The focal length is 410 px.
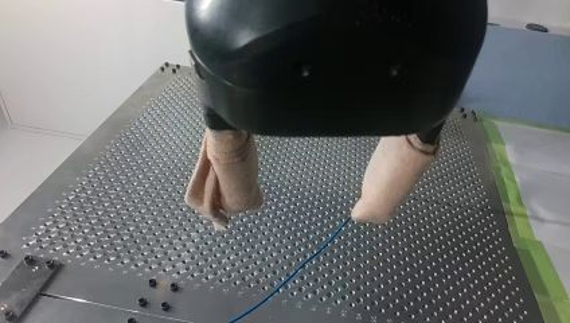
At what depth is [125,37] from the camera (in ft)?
5.092

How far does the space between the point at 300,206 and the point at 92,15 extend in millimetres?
1286

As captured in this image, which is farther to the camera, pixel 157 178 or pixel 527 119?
pixel 527 119

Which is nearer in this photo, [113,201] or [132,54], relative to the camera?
[113,201]

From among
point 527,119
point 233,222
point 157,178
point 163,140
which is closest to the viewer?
point 233,222

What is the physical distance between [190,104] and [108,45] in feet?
2.874

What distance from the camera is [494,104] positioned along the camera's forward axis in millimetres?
1090

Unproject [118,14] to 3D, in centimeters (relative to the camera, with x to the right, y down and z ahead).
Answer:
(-62.5, -58.5, 150.1)

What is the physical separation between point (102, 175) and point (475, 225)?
0.645 metres

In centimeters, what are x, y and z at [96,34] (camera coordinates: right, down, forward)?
(-73.9, -53.4, 156.6)

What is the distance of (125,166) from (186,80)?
1.212 feet

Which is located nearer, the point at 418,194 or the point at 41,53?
the point at 418,194

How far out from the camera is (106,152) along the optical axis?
2.494ft

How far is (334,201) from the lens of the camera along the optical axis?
714 mm

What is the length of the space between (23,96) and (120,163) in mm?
1419

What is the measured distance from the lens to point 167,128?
84.5 centimetres

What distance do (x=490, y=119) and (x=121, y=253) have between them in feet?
2.932

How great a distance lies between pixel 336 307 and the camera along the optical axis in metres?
0.543

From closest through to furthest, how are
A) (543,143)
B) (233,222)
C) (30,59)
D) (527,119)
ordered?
(233,222), (543,143), (527,119), (30,59)

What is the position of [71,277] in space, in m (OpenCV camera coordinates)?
(-0.287, 0.137, 0.540)

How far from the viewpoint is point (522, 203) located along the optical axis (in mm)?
759

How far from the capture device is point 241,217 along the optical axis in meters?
0.660

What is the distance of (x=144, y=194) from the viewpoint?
0.682 meters
